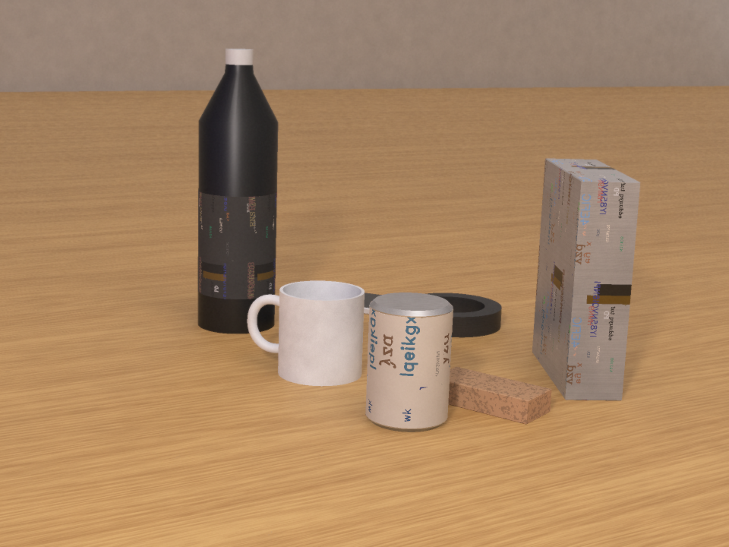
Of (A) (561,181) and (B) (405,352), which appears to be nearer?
(B) (405,352)

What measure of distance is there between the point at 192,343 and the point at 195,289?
24.9cm

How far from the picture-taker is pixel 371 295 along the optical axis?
151.2 centimetres

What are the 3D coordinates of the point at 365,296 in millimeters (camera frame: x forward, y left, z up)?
(1507, -1, -29)

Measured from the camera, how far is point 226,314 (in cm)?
134.5

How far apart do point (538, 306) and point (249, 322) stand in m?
0.309

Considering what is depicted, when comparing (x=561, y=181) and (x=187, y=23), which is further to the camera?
(x=187, y=23)

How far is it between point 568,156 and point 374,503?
7.462 feet

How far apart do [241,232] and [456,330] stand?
0.266 metres

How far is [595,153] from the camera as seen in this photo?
3.159m

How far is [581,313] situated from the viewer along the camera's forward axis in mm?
1143

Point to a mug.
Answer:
[315,332]

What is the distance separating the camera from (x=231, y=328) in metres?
1.348

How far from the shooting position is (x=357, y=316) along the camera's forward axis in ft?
3.881

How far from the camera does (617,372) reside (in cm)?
115.8

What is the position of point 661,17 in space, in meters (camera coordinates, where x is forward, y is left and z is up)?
(6.026, -1.479, 1.275)

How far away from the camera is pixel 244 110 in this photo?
4.279 ft

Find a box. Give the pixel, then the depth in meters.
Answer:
(585, 277), 1.135 meters
